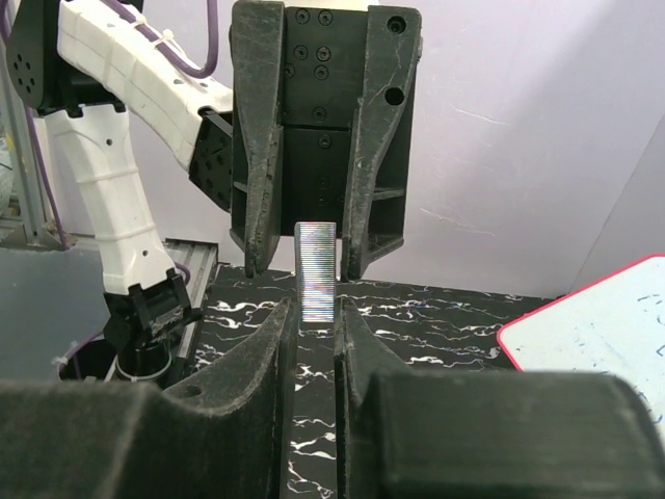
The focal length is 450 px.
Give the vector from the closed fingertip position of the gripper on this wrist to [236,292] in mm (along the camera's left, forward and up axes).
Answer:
(155, 609, -54)

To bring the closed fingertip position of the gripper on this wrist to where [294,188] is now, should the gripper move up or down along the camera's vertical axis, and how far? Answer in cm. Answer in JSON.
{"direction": "up", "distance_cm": 4.7}

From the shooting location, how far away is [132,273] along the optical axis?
18.98 inches

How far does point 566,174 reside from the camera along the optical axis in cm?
81.6

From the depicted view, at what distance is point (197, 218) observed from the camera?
2.721 ft

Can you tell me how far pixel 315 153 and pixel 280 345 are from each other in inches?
4.94

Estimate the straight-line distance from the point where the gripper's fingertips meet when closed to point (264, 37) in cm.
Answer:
11.4

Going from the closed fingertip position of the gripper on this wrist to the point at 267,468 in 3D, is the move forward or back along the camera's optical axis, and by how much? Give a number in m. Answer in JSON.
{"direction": "back", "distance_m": 0.073}

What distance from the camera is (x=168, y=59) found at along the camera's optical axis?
0.37m

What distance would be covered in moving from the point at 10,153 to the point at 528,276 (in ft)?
3.15

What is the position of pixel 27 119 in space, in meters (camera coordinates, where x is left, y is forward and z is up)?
(0.455, 0.675, 0.194)

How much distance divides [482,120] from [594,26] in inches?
8.30

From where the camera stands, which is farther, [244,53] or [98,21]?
[98,21]

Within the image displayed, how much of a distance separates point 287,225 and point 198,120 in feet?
0.52

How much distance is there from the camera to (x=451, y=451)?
0.03 meters

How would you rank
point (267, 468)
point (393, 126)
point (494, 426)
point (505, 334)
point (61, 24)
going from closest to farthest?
point (494, 426)
point (267, 468)
point (393, 126)
point (61, 24)
point (505, 334)

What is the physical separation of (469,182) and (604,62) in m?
0.28

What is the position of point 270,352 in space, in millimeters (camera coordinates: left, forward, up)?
(13, 94, -22)

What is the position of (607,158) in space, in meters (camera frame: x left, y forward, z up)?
(-0.498, 0.804, 0.164)

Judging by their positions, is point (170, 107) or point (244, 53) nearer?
point (244, 53)

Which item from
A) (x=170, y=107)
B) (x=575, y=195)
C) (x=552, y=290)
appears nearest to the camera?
(x=170, y=107)

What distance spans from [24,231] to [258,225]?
0.81 meters

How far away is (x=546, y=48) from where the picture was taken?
2.301 ft

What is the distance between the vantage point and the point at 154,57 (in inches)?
14.07

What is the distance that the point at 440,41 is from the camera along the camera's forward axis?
689 millimetres

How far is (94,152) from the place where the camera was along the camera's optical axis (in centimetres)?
44.6

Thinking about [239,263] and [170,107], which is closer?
[170,107]
